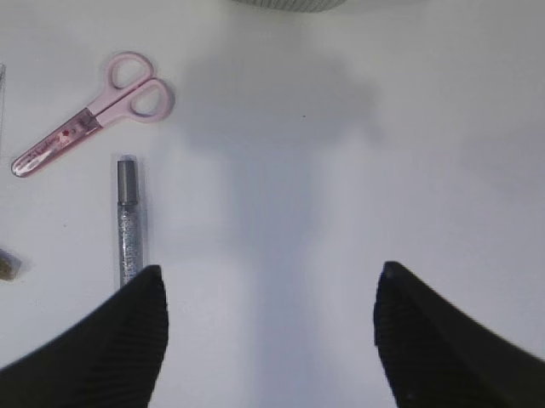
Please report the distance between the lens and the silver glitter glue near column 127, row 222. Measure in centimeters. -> About 30.1 centimeters.
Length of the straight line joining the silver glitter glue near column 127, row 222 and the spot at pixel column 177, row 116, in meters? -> Around 0.086 meters.
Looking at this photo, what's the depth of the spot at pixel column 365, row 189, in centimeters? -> Maybe 33.1 centimeters.
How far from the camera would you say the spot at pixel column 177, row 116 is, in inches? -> Estimated at 12.4 inches.
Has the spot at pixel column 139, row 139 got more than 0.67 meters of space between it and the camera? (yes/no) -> no
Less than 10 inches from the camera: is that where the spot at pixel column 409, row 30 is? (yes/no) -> no
